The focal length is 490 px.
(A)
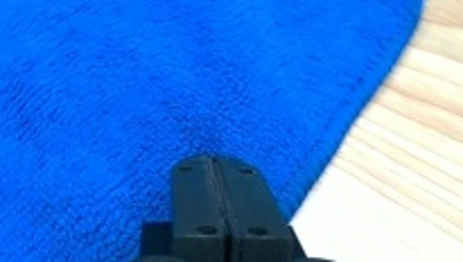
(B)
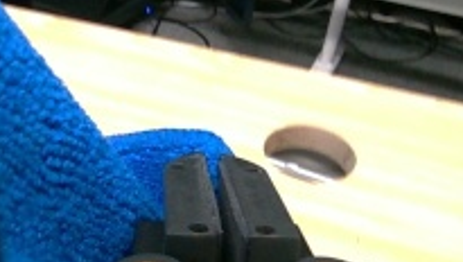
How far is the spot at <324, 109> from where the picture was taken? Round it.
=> The camera is separated from the spot at <324, 109> by 31 cm.
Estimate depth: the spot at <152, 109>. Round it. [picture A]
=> The range from the camera to the spot at <152, 109> is 12 cm.
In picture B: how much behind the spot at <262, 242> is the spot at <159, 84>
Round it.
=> The spot at <159, 84> sits deeper in the scene than the spot at <262, 242>, by 24 cm.
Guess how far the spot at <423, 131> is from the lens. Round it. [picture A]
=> Seen from the camera, the spot at <423, 131> lies at a depth of 14 cm.
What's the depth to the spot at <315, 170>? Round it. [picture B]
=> The range from the camera to the spot at <315, 170> is 27 cm.
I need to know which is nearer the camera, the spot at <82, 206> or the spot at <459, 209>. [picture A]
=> Of the spot at <82, 206> and the spot at <459, 209>, the shallower in depth is the spot at <82, 206>.
